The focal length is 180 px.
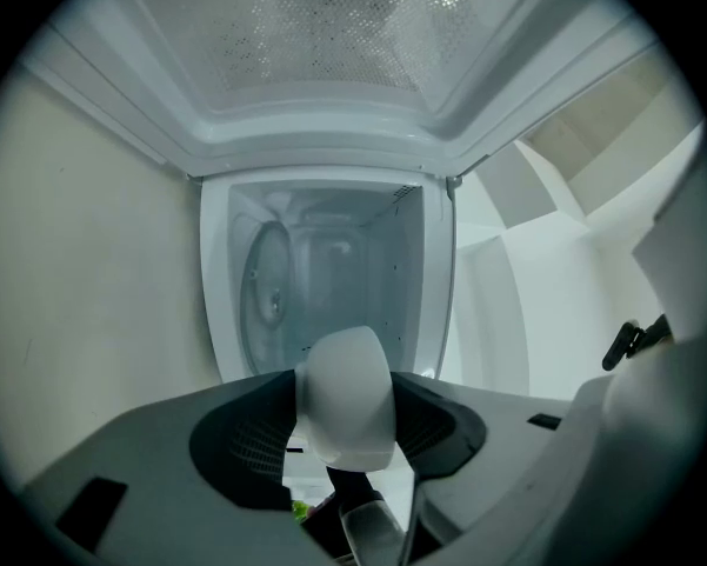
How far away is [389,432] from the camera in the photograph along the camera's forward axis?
0.275ft

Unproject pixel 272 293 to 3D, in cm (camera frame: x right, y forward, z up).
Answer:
(-12.1, 24.8, -1.6)

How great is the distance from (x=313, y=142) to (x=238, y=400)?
146 millimetres

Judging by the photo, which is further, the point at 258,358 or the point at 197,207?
the point at 258,358

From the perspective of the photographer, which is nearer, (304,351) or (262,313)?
(262,313)

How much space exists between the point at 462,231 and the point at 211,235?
0.57 meters

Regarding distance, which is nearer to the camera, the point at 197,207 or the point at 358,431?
the point at 358,431

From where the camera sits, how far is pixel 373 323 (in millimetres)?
387

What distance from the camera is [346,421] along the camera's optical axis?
82mm

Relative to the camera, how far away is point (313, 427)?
0.09 m

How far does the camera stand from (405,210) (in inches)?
7.19

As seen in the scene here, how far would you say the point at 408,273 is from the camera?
0.593 ft

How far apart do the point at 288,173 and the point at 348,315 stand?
348 mm

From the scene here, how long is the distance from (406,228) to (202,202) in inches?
7.90

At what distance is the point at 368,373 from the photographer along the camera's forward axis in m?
0.09

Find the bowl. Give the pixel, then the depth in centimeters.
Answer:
(342, 392), 8.7 centimeters

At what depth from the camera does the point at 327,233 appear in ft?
1.27

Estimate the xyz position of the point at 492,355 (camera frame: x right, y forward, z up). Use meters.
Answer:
(0.498, 0.521, -0.260)
